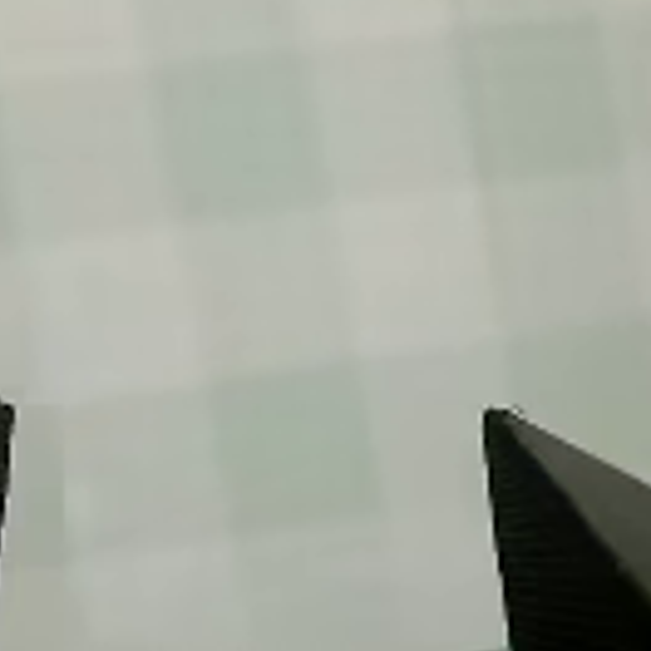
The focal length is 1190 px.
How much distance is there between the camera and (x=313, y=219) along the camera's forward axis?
0.992ft

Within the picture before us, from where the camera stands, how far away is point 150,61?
293mm

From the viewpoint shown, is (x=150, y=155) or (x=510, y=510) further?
(x=150, y=155)

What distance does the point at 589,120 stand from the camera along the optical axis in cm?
31.3

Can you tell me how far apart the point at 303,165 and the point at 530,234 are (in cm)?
6.2

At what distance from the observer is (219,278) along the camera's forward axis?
0.30 m

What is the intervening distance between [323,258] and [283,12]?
6.4cm

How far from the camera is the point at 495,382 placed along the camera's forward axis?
31.2 centimetres

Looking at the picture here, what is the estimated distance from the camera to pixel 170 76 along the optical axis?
0.29 meters

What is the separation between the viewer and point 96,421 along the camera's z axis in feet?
0.97

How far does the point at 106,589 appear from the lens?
298mm

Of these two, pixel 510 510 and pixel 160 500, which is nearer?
pixel 510 510

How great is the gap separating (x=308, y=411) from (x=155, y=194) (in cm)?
6.7

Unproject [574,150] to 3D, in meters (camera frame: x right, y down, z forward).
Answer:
(0.065, -0.046, 0.313)

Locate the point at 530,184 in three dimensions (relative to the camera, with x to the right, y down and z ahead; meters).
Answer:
(0.053, -0.037, 0.312)

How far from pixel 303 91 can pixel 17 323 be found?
0.304ft

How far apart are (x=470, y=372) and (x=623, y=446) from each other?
46 millimetres

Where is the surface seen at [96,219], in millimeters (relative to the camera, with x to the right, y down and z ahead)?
(-57, -26, 293)

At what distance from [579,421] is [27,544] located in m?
0.14

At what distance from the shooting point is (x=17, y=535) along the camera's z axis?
0.963ft

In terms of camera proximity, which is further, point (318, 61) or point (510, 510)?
point (318, 61)
